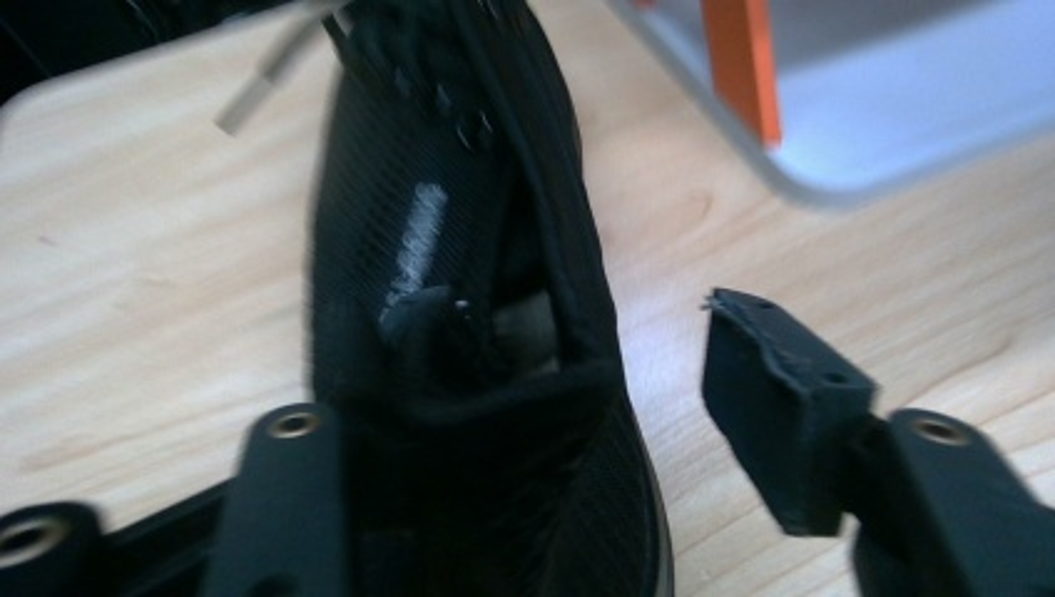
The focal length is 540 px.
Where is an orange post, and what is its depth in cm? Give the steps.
Location: (737, 33)
Opposite edges: (712, 76), (774, 69)
Apparent size = √((774 - 712)² + (76 - 69)²) = 62 px
Physical size ≈ 2.4 cm
Depth = focal length × physical size / apparent size = 540 × 2.4 / 62 = 20.9 cm
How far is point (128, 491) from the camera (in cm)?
17.3
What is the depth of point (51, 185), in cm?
25.6
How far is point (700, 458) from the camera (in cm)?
16.0
